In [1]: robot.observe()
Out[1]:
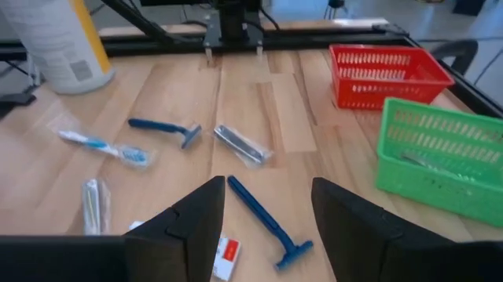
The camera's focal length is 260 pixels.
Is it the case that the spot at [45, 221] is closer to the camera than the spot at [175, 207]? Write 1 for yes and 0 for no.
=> 0
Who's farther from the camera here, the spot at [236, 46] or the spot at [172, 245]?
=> the spot at [236, 46]
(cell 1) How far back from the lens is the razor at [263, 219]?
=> 24.7 cm
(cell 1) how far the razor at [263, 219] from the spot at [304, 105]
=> 21.4 cm
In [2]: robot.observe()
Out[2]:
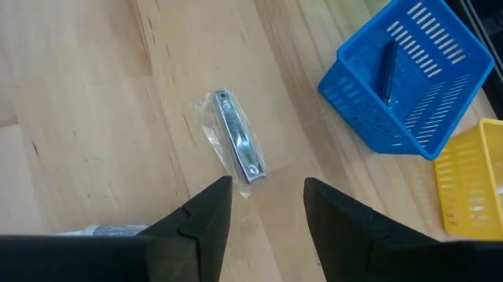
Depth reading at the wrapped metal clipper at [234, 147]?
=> 19.9 cm
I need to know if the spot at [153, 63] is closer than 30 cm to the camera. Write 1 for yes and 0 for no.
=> 1
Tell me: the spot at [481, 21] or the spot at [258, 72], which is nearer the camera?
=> the spot at [258, 72]
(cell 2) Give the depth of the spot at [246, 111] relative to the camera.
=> 21.9 cm
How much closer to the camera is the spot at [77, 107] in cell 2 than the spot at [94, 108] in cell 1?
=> 22.5 cm
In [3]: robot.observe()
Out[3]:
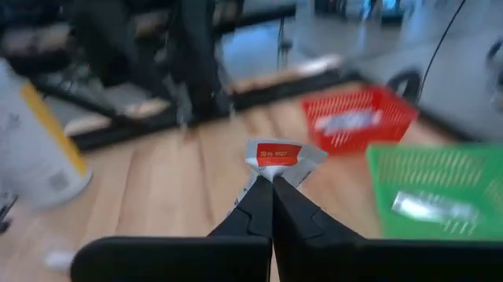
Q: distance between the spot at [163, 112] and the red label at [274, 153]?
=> 52.1 cm
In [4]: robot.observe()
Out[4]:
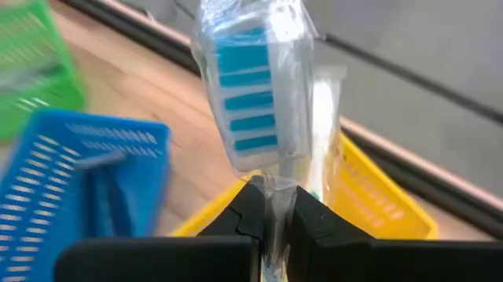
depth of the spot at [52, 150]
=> 21.3 cm
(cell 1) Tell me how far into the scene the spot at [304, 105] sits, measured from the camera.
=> 39.9 cm
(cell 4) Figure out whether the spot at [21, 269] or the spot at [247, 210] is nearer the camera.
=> the spot at [247, 210]
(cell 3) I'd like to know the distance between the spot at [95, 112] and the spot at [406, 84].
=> 62.9 cm
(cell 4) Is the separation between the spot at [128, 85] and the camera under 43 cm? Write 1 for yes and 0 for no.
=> 1
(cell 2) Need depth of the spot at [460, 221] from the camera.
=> 23.1 cm
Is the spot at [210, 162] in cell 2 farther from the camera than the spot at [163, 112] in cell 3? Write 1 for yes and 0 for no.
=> 0
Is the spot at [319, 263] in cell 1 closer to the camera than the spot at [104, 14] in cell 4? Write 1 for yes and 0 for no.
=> 1
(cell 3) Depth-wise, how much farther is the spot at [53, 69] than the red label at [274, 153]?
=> 6.5 cm
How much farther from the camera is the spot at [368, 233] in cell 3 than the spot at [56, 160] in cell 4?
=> 7.9 cm
